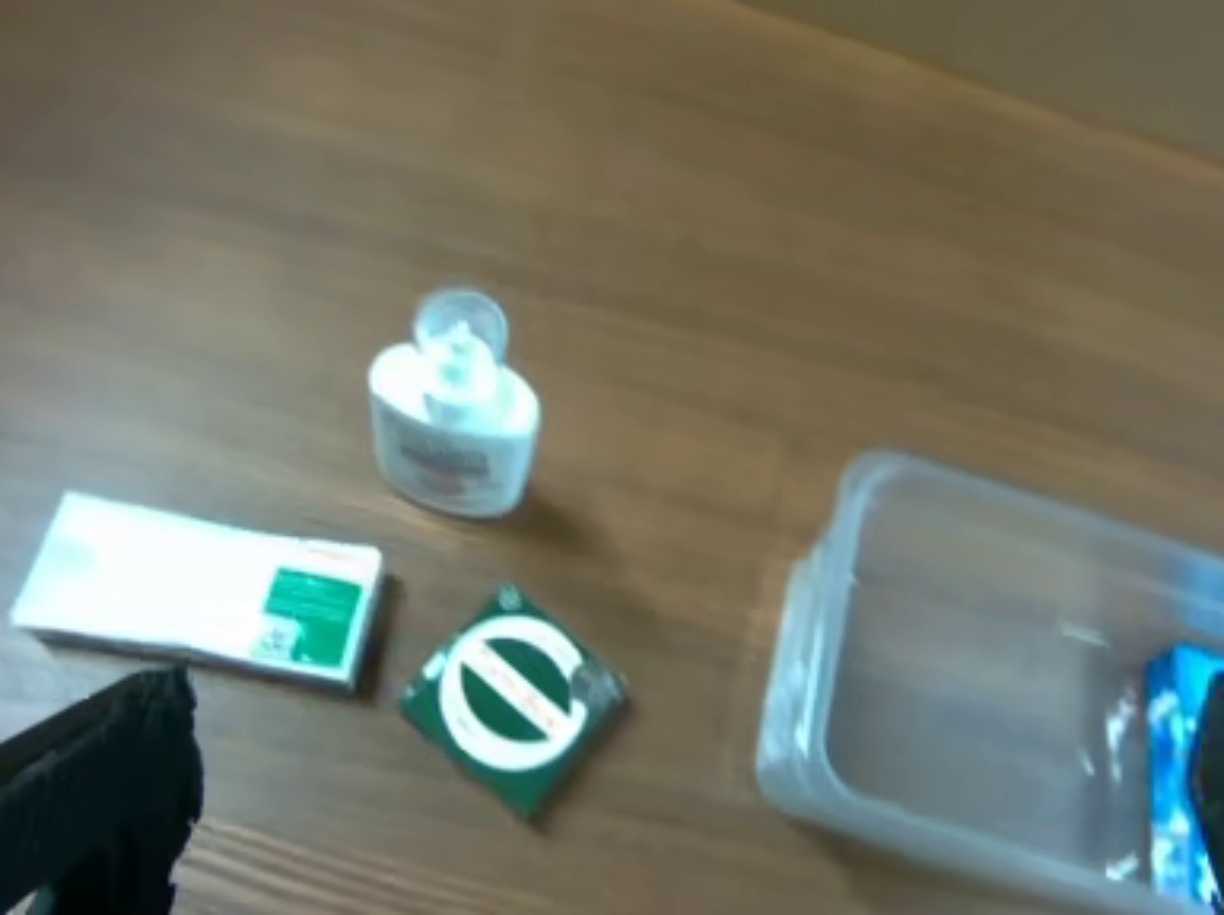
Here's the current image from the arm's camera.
From this view, does the green square packet near (510,703) appear wider than 3 cm?
A. No B. Yes
B. Yes
What horizontal direction, left or right, takes the container near (955,710) to the green square packet near (510,703) in this picture?
A. right B. left
B. left
